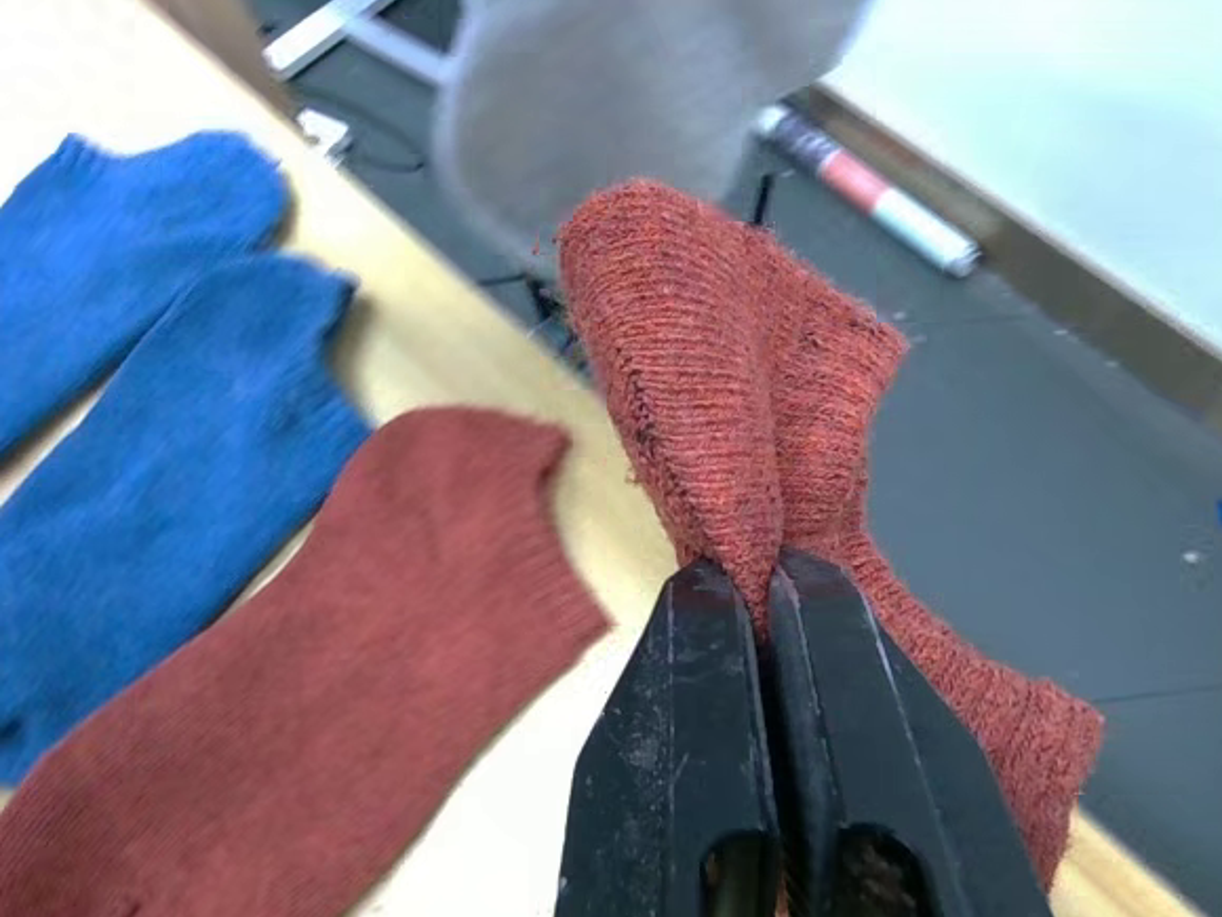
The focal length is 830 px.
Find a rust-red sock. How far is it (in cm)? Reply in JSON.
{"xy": [232, 802], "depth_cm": 20.3}
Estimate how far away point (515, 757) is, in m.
0.21
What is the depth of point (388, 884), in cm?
20.0
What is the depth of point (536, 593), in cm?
23.0
